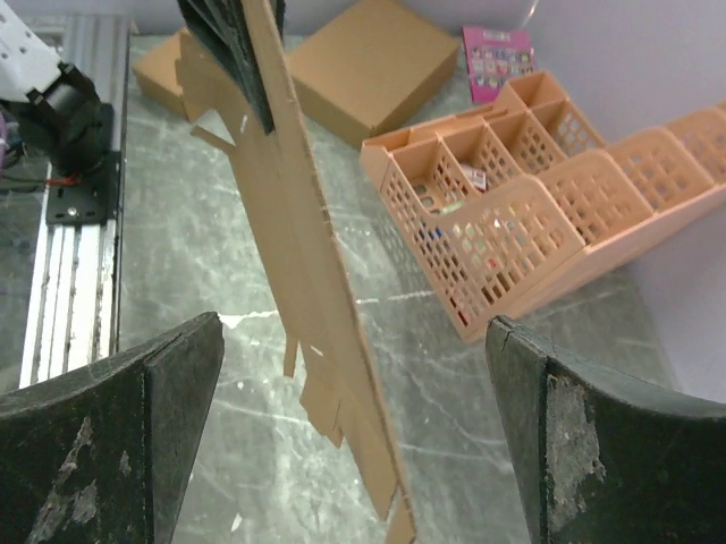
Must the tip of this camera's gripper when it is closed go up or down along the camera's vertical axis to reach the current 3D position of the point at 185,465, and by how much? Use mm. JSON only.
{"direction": "down", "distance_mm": 36}

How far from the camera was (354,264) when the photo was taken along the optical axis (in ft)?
2.005

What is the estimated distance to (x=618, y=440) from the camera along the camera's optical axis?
0.233ft

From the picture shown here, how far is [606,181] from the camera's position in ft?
1.314

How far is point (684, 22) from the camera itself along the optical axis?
56.9 cm

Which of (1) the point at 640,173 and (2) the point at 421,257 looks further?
(2) the point at 421,257

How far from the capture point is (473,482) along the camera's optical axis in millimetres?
517

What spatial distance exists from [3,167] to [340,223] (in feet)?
1.485

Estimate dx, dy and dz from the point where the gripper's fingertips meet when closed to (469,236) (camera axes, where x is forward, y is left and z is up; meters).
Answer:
(0.339, -0.110, 0.052)

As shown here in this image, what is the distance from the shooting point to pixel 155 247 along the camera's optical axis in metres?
0.575

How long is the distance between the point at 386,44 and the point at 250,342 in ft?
1.676

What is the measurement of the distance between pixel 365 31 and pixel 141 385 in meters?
0.746

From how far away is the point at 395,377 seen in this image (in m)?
0.554

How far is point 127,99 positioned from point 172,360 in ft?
2.286

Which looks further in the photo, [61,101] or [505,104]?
[505,104]

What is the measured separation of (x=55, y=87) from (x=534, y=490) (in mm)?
593

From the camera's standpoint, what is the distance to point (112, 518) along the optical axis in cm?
8.6

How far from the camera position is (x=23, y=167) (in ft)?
1.949

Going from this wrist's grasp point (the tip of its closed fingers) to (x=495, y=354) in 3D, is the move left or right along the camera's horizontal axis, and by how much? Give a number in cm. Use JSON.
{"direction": "right", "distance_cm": 4.2}

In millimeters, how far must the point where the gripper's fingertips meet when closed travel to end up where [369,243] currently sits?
482

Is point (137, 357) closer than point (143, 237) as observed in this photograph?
Yes

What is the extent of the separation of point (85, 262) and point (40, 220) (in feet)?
0.284

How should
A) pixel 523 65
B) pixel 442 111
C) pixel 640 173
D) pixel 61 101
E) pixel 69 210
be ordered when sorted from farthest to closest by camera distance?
pixel 523 65
pixel 442 111
pixel 69 210
pixel 61 101
pixel 640 173

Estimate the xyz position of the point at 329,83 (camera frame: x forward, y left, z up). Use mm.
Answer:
(658, 62, 275)

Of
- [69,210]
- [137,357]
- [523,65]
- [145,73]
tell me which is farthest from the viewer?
[523,65]

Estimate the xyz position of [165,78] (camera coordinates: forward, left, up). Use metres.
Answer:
(0.629, 0.294, 0.271)

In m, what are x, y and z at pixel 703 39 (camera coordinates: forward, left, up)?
(0.547, -0.411, 0.284)
